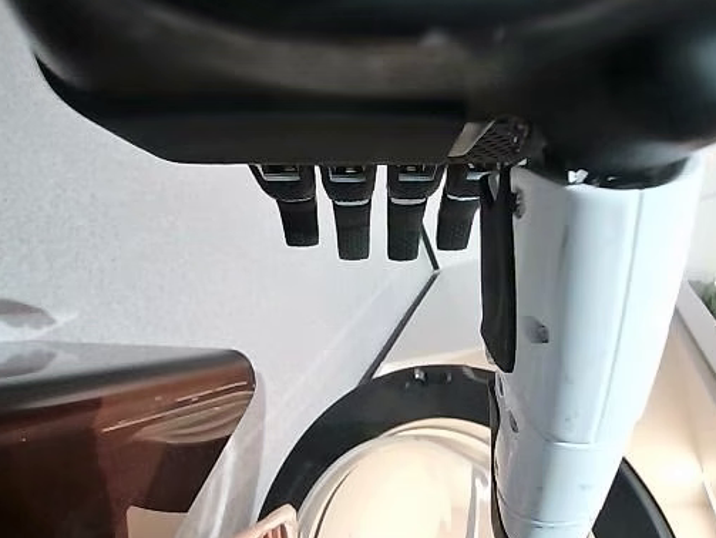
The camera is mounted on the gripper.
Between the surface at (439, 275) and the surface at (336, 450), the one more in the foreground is the surface at (336, 450).
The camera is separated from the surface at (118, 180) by 63.1 cm.
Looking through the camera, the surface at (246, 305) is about 77.4 cm away.
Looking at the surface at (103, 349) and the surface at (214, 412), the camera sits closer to the surface at (214, 412).
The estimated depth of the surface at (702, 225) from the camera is 106.6 cm.
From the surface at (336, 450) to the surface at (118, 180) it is 45.2 cm.
